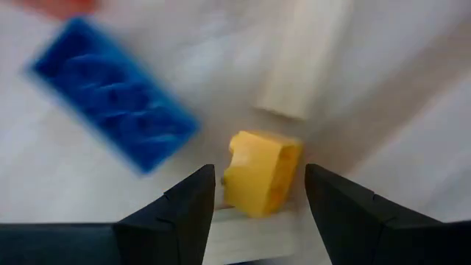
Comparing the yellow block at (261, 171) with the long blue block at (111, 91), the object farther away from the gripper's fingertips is the long blue block.
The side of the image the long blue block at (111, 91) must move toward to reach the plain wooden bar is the right.
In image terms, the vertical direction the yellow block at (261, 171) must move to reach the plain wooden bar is up.
